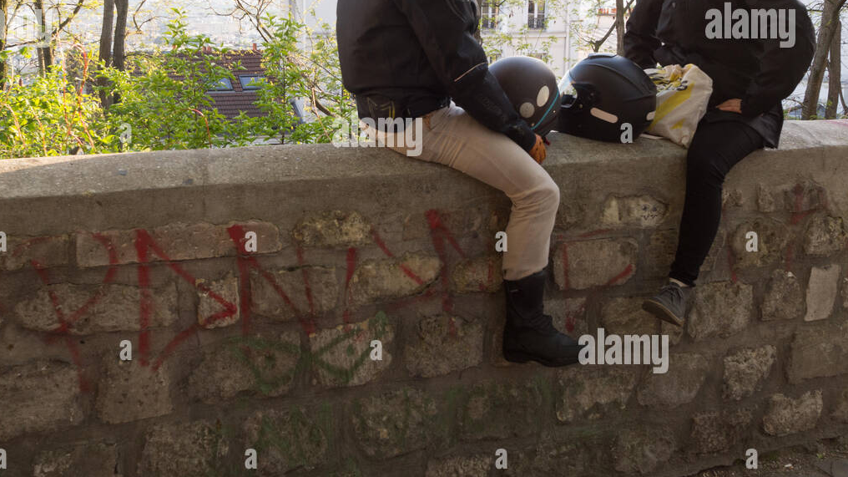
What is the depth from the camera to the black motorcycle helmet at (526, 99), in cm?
309.6
